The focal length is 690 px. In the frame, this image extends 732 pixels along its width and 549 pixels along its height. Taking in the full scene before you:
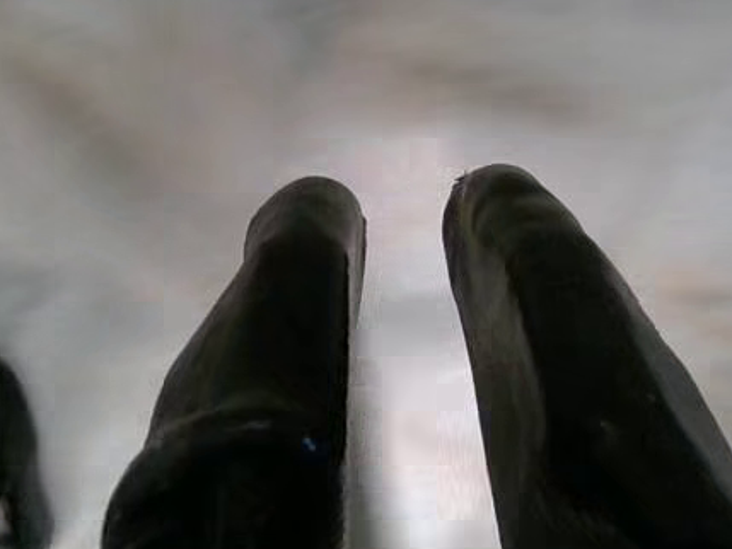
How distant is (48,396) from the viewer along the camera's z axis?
62.9 centimetres

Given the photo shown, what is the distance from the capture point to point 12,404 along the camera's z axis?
612 millimetres

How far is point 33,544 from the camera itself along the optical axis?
62.6 centimetres

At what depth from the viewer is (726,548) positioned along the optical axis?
0.279 feet

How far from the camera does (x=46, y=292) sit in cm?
62.5

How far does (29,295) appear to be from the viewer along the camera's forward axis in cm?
62.4

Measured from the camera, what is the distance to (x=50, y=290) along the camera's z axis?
0.625 m

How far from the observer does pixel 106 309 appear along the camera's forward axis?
627mm

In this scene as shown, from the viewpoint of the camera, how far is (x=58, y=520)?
637mm
